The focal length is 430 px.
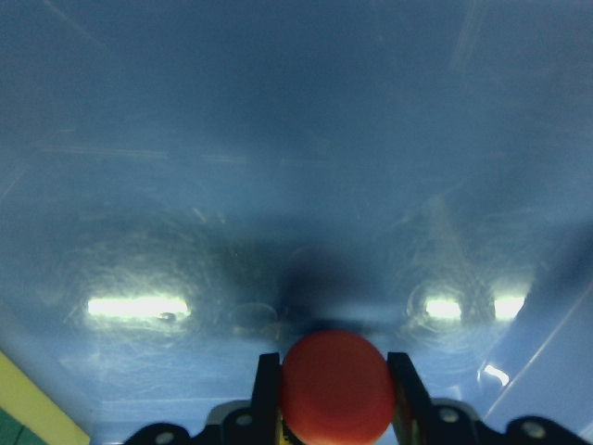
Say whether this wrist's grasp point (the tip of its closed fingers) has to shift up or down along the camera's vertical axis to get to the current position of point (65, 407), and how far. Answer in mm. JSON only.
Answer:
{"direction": "down", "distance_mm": 23}

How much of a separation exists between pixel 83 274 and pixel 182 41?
0.082 m

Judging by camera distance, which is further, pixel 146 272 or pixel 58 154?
pixel 146 272

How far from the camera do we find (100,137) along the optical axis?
0.330 feet

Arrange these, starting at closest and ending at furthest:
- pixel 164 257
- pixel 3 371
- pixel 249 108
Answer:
pixel 249 108, pixel 164 257, pixel 3 371

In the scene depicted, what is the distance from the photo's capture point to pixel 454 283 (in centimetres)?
14.4

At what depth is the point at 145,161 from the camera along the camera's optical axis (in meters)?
0.106

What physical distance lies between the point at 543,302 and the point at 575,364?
3.9 centimetres

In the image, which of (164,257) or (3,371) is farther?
(3,371)

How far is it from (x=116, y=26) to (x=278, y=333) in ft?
0.369

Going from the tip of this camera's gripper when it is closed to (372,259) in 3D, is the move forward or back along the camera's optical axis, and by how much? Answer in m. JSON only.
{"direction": "back", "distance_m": 0.027}

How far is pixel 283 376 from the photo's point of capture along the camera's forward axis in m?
0.134

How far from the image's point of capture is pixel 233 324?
0.153 metres

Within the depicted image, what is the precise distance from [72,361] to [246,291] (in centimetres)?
7.8

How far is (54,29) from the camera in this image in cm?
8.4

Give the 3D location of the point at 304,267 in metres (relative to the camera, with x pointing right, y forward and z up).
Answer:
(0.001, 0.135, -0.014)

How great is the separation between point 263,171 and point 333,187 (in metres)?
0.019

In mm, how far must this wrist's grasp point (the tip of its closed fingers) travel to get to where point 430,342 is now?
41

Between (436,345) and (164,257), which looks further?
(436,345)

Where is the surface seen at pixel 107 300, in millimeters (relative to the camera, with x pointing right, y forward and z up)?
(-63, 141, -26)

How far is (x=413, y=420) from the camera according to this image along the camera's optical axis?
0.116 meters

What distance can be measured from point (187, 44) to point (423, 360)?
0.149 metres

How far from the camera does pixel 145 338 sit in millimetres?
156

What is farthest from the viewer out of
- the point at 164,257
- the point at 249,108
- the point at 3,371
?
the point at 3,371

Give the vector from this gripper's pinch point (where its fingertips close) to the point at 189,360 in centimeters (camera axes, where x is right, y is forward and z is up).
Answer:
(-5.5, 0.7, 0.4)

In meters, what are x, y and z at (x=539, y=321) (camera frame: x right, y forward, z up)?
(0.090, 0.161, -0.038)

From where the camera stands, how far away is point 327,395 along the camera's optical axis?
12.6 centimetres
